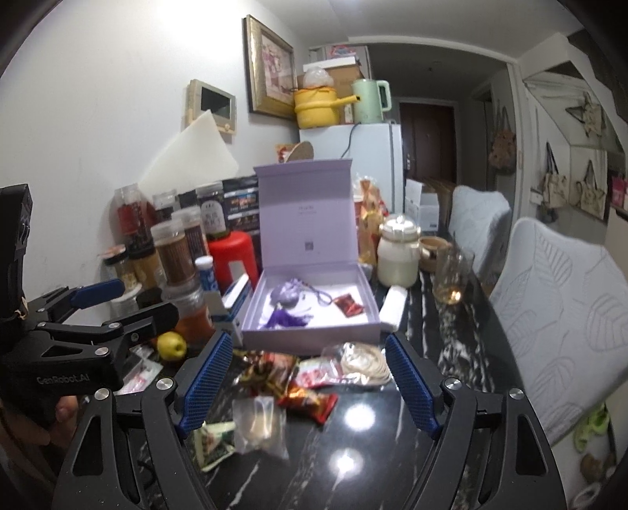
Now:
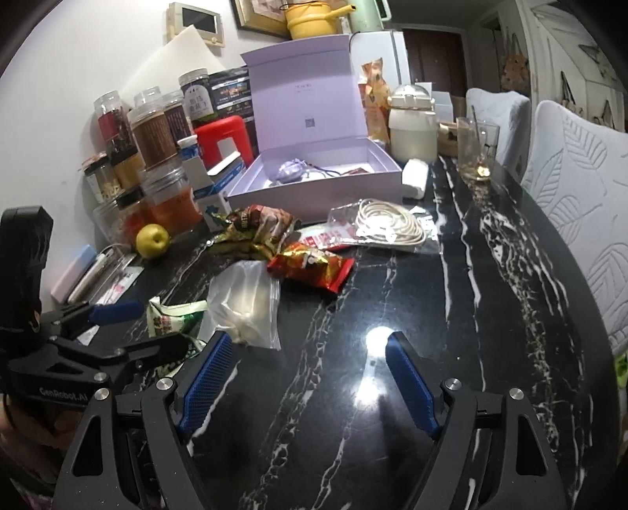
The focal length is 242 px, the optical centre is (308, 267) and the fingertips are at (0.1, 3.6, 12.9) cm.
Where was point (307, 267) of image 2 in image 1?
[305, 405]
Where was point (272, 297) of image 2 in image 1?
[281, 424]
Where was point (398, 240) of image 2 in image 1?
[370, 381]
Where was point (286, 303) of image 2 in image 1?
[289, 427]
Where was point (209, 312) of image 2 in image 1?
[238, 431]
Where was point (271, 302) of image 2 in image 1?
[281, 427]
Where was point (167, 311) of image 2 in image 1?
[209, 431]
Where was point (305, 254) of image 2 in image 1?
[304, 397]
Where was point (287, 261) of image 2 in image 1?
[291, 400]
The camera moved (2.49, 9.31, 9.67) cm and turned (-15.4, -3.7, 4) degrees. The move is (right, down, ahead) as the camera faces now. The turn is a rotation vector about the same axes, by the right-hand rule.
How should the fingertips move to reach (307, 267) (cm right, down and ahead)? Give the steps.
Match in image 1: (305, 405)
Lens distortion: too large to triangulate
Estimated depth: about 20.3 cm
Right of the camera = (x - centre x) * depth / focal length = (307 - 308) * 20.3 / 242 = -0.1 cm
Down from the camera = (y - centre y) * depth / focal length = (267 - 267) * 20.3 / 242 = 0.0 cm
From the fingertips = (right, down, depth) - fingertips = (-0.1, 0.0, 20.3) - (0.1, 3.6, 12.9) = (-0.2, -3.6, 7.4) cm
Between the fingers? no
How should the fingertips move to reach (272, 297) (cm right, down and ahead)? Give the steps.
Match in image 1: (281, 424)
Lens distortion: too large to triangulate
Estimated depth: about 19.1 cm
Right of the camera = (x - centre x) * depth / focal length = (272 - 308) * 19.1 / 242 = -2.8 cm
Down from the camera = (y - centre y) * depth / focal length = (297 - 267) * 19.1 / 242 = 2.4 cm
From the fingertips = (right, down, depth) - fingertips = (-2.8, 2.4, 19.1) - (0.1, 3.6, 12.9) = (-2.9, -1.2, 6.2) cm
Between the fingers? no
